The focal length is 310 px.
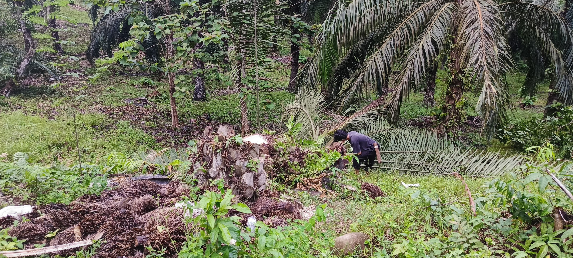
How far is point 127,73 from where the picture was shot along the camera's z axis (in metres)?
13.9

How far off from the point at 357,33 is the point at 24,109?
8928mm

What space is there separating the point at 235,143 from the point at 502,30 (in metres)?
6.03

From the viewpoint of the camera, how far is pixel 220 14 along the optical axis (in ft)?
23.1

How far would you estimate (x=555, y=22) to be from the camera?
21.1 feet

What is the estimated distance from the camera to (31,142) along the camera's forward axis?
5.99 meters

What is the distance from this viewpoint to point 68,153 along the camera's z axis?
20.1ft

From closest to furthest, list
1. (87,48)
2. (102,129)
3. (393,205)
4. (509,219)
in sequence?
1. (509,219)
2. (393,205)
3. (102,129)
4. (87,48)

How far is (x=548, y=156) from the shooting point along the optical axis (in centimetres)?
221

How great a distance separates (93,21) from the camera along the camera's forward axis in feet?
49.4

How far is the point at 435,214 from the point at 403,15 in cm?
455

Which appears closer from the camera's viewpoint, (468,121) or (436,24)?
(436,24)

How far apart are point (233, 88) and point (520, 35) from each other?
6406 mm

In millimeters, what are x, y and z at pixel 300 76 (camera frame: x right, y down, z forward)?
(329, -1262, 7512)

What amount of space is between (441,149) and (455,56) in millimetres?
1843

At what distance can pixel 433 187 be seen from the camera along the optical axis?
4098 millimetres

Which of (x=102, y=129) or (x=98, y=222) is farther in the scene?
(x=102, y=129)

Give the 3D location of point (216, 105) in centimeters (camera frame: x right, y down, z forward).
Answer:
(-233, -79, 1047)

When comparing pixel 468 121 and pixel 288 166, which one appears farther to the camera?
pixel 468 121

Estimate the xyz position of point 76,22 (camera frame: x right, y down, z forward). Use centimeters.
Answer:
(-268, -136, 398)

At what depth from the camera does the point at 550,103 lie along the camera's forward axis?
27.9ft

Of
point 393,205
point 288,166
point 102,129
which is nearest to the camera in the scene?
point 393,205

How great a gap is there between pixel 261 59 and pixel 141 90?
7.46 metres
